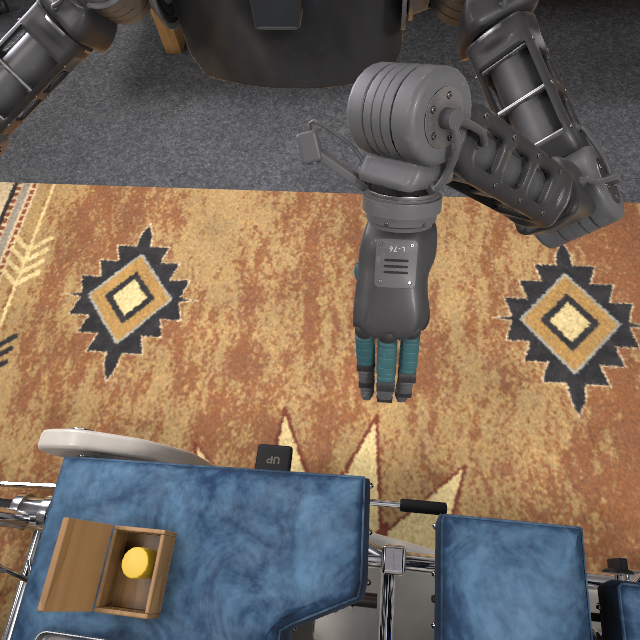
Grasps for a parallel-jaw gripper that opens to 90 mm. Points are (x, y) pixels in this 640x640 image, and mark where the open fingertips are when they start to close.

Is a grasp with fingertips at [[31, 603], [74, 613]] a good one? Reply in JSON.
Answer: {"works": false, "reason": "off_balance"}

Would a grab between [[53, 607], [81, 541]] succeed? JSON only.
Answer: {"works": false, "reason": "too_narrow"}

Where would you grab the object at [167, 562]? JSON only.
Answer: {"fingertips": [[134, 630], [141, 597]]}

